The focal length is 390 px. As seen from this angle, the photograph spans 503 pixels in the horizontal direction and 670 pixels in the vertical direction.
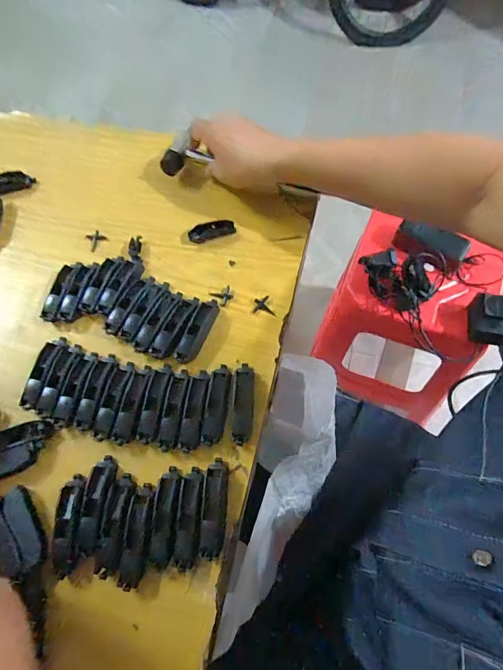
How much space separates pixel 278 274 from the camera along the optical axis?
0.409 m

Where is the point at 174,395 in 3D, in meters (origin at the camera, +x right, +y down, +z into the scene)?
(-0.070, 0.056, 0.352)

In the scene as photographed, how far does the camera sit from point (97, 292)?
1.316 ft

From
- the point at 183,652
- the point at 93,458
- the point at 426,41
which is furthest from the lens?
the point at 426,41

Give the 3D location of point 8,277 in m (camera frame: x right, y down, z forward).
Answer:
(-0.268, -0.063, 0.435)

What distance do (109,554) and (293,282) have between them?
292 millimetres

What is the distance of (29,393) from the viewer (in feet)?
1.179

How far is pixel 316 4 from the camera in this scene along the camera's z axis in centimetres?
204.7

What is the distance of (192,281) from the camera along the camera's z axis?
41.5 centimetres

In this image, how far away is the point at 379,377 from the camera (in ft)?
3.954

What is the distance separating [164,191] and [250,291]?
6.94 inches

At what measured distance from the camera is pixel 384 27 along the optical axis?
2054 millimetres

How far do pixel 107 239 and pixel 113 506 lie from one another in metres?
0.286

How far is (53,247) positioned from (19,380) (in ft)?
0.526

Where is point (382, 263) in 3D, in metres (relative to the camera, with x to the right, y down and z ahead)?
(0.237, -0.128, 0.692)

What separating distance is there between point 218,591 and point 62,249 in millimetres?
383

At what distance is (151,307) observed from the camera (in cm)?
39.1

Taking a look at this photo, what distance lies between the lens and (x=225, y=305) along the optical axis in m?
0.398

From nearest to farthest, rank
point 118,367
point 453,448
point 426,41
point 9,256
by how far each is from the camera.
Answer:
point 118,367
point 9,256
point 453,448
point 426,41

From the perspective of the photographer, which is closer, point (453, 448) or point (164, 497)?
point (164, 497)

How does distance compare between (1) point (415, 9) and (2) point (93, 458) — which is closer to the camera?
(2) point (93, 458)

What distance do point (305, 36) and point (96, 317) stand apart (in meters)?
2.154

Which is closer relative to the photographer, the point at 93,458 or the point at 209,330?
the point at 93,458
